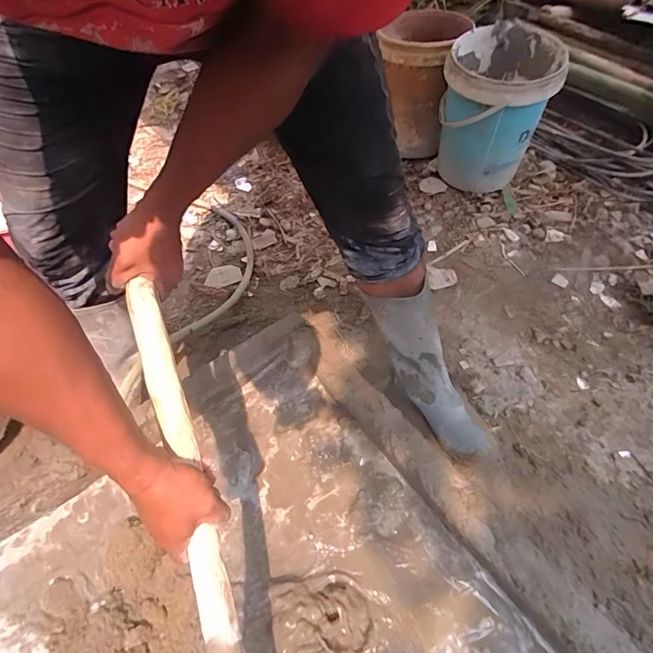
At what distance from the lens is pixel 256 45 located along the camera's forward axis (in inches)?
15.01

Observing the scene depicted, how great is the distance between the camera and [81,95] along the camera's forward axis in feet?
1.867

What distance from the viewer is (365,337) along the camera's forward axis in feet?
3.465

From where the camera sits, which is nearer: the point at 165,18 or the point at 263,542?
the point at 165,18

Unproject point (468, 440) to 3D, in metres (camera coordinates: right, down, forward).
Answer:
(0.277, 0.222, 0.804)

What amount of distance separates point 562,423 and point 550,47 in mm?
1017

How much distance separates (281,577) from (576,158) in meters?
1.476

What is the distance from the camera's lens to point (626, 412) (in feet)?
2.970

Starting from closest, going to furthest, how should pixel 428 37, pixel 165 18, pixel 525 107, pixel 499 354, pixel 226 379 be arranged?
pixel 165 18 < pixel 226 379 < pixel 499 354 < pixel 525 107 < pixel 428 37

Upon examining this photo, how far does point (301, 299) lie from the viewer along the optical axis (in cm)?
115.6

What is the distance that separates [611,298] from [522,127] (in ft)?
1.753

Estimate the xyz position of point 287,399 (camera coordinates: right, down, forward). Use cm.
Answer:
(-8.2, 15.1, 85.8)

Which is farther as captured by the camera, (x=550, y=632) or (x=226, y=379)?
(x=226, y=379)

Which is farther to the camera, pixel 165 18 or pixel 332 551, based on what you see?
pixel 332 551

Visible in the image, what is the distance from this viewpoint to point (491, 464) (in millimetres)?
823

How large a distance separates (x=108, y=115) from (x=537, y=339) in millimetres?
1000

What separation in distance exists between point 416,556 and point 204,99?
0.717m

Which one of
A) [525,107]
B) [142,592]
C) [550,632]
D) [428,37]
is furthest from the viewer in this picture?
[428,37]

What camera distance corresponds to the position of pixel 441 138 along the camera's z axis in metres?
1.372

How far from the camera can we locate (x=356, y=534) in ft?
2.304

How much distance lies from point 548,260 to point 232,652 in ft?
3.815

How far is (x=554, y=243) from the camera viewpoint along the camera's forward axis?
3.901ft

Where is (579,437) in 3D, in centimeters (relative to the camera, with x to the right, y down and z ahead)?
(52.9, 23.1, 86.4)
